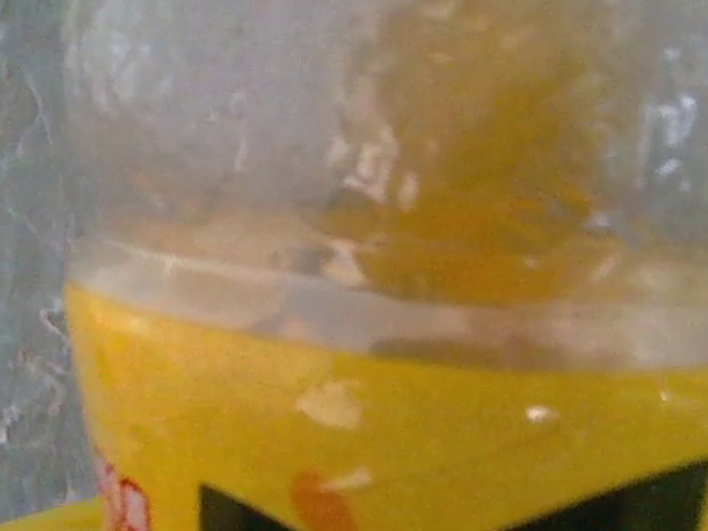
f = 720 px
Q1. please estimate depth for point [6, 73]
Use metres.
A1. 0.117 m, roughly.

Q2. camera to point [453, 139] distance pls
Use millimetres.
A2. 85 mm or so.

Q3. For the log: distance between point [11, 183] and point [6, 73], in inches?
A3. About 0.7 in apart.

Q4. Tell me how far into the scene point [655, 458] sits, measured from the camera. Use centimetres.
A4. 4.8 cm.

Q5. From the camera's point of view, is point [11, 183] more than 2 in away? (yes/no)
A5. Yes.

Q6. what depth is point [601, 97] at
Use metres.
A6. Maybe 0.085 m.

